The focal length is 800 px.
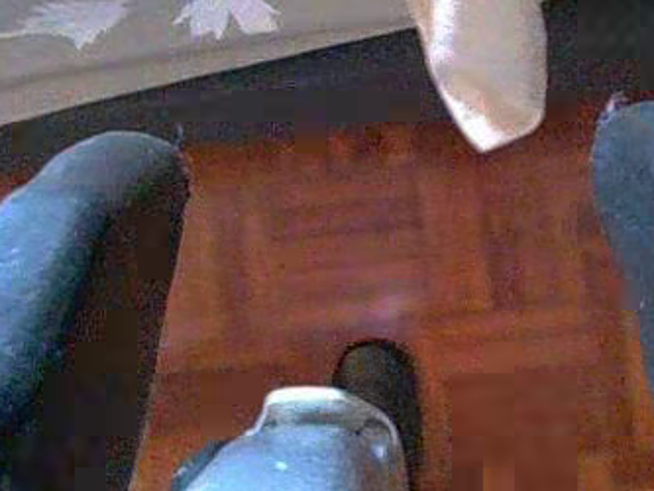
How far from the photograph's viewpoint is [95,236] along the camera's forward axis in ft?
0.229

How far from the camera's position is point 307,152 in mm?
678

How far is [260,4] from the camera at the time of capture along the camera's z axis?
38.4 cm

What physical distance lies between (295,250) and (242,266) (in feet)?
0.165

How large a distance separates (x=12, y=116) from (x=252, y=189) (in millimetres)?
258

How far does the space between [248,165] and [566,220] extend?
0.275 meters

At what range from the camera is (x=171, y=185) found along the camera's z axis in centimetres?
9.6

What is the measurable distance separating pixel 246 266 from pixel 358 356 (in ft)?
0.426

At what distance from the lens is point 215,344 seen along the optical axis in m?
0.720

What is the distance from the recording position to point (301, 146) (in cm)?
67.8

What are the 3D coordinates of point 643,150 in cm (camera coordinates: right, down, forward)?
(3.4, -1.0, 8.3)

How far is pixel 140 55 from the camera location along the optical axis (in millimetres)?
421

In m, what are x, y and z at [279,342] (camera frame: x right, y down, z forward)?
(-0.041, 0.085, 0.705)

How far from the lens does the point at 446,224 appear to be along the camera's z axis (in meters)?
0.662

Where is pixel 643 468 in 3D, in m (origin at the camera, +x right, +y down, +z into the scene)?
(0.262, 0.185, 0.643)

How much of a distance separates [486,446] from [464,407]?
38mm

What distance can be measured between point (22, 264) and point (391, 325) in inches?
24.64

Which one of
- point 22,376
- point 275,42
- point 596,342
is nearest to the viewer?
point 22,376

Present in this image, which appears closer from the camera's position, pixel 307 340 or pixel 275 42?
pixel 275 42

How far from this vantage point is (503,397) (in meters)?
0.666

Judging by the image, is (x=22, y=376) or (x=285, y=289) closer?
(x=22, y=376)

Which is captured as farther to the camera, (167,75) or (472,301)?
(472,301)

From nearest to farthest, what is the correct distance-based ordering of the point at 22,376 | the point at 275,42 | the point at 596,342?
the point at 22,376, the point at 275,42, the point at 596,342
